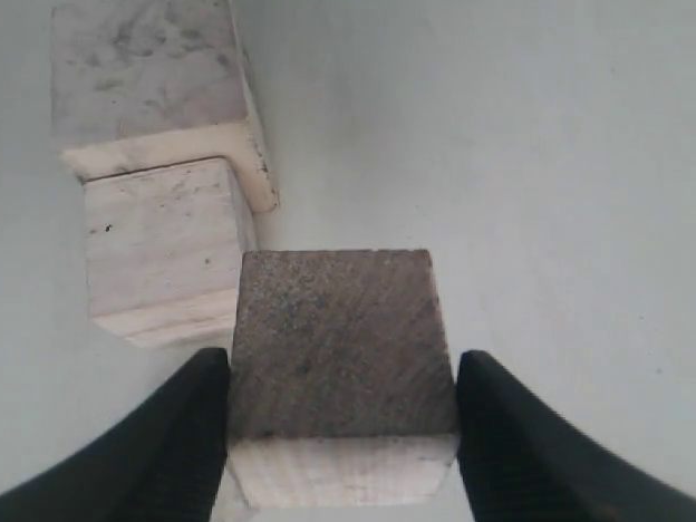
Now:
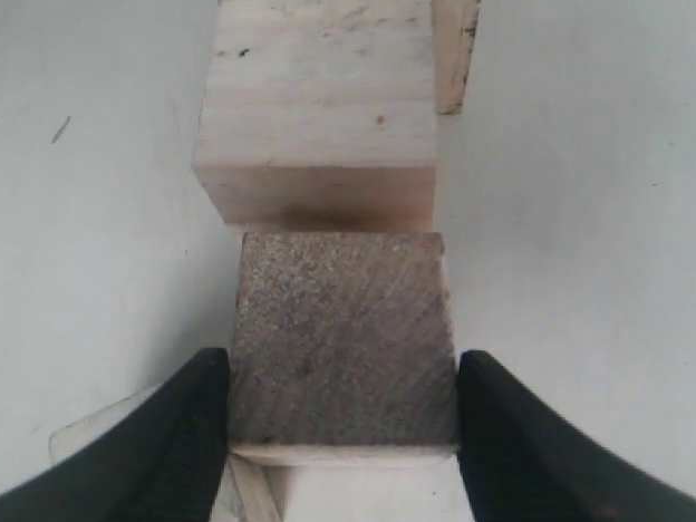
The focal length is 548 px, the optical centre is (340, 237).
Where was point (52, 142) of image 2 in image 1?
out of view
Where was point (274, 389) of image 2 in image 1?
moved
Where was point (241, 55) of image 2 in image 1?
[107, 230]
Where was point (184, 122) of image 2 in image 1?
[76, 251]
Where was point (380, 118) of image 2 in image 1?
[207, 260]
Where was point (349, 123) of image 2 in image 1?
[188, 267]
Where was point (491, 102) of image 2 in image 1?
[301, 194]
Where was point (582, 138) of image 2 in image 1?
[364, 211]
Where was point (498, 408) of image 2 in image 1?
on the gripper
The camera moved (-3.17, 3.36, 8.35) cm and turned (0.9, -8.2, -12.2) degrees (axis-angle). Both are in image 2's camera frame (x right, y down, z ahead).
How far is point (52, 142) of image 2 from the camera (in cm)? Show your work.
In image 1: out of view, so can't triangulate
Depth ≈ 22.5 cm
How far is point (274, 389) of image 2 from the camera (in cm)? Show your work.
In image 1: it moved, so can't triangulate
Depth ≈ 11.2 cm
